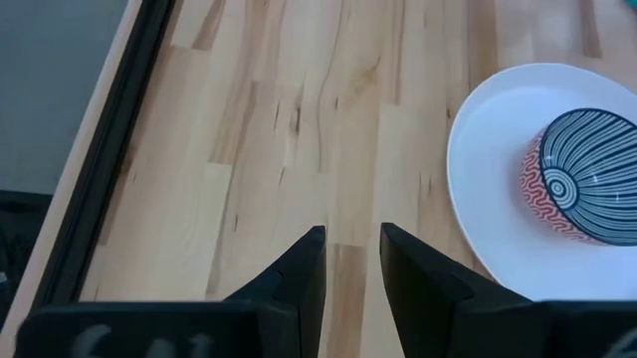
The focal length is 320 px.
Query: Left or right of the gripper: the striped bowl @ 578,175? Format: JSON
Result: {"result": "right"}
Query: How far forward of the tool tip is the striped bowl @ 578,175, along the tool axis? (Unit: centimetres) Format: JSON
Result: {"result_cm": 20}
